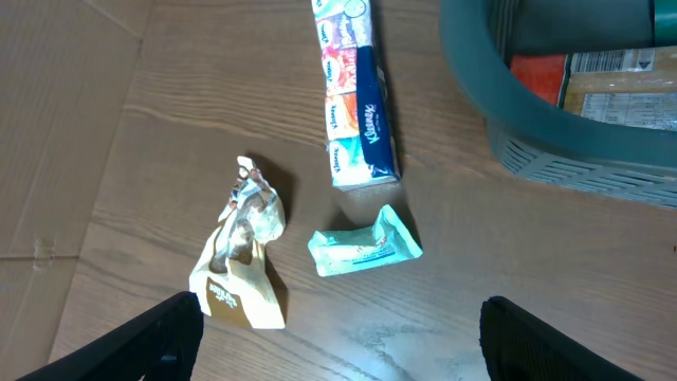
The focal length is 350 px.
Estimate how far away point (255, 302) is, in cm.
42.0
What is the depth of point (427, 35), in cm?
44.3
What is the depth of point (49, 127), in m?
0.487
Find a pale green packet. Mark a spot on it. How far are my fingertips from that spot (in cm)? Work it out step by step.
Where the fingertips would meet: pixel (337, 312), depth ≈ 9.5 cm
Pale green packet: pixel (374, 247), depth ≈ 37.1 cm
Forward = object depth − fingertip depth = 37.1 − 9.5 = 27.6 cm
Right of the fingertips ≈ 3.8 cm
Down from the fingertips ≈ 2.7 cm
Total distance = √(forward² + right² + down²) = √(27.6² + 3.8² + 2.7²) = 28.0 cm
